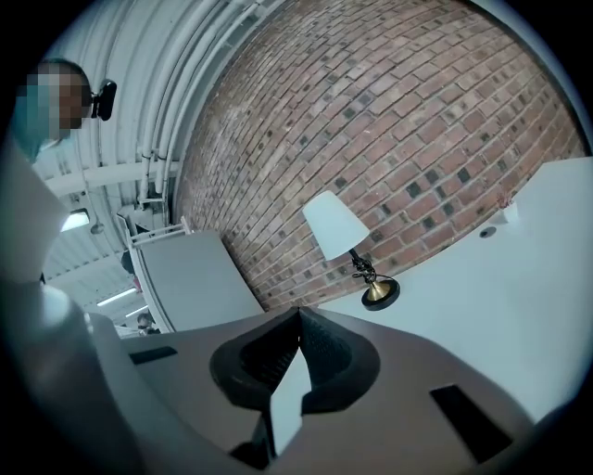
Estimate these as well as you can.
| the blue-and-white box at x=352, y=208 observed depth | Not in frame. |
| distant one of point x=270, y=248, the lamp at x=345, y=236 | Point x=270, y=248. |
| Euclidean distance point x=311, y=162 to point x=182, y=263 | 85.2 centimeters. |
